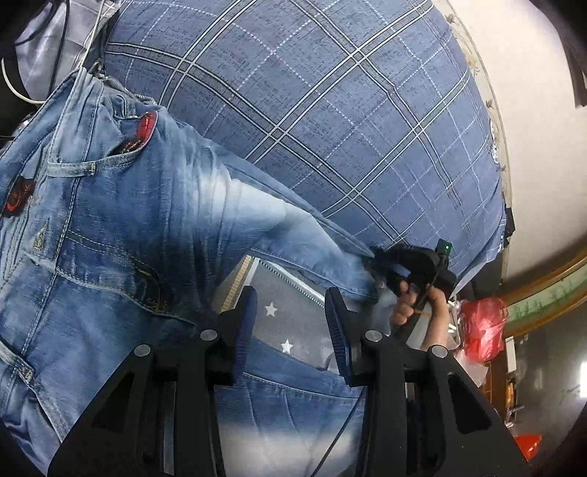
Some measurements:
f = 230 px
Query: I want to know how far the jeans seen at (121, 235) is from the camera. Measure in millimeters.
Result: About 136 millimeters.
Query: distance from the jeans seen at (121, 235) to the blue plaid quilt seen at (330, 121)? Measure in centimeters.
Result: Looks like 27.2 centimeters.
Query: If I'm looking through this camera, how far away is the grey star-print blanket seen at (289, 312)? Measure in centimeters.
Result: About 25.5 centimeters.
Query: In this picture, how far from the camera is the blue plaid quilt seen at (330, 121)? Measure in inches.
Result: That's 10.6 inches.
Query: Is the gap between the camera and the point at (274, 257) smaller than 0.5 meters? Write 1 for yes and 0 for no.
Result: 1
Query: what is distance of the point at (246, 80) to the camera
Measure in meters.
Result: Close to 0.220 meters.
